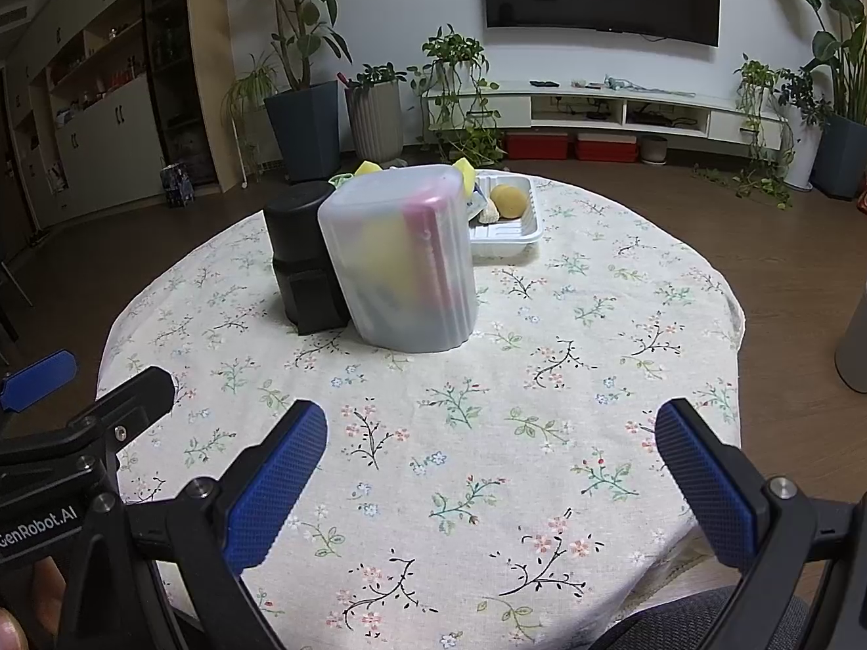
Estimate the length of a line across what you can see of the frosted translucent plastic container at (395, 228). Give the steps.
Actual size ~ 10.3 cm
Edge pixels: (335, 269), (470, 253)
Size in the image = sqrt((470 - 335)**2 + (269 - 253)**2) = 136 px
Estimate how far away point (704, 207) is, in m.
1.620
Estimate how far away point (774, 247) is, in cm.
134.8
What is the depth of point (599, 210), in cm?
52.3
